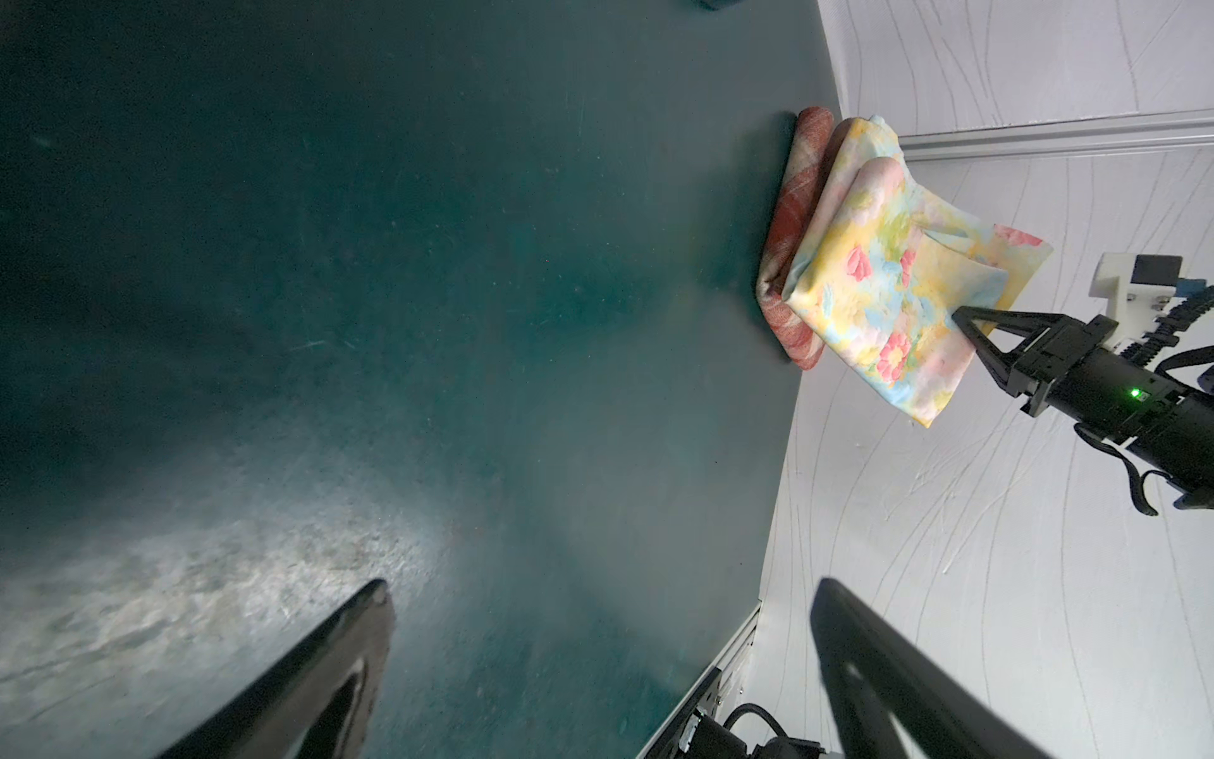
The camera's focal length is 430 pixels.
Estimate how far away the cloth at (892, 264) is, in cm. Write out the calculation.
Actual size ≈ 17.4 cm
Edge pixels: (831, 347), (941, 200)
Size in the image = sqrt((941 - 831)^2 + (347 - 200)^2) = 184 px
Depth = focal length * actual size / size in the image = 430 * 17.4 / 184 = 40.7 cm
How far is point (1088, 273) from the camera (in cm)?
54.8
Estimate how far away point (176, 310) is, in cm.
10.1
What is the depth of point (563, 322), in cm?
20.8
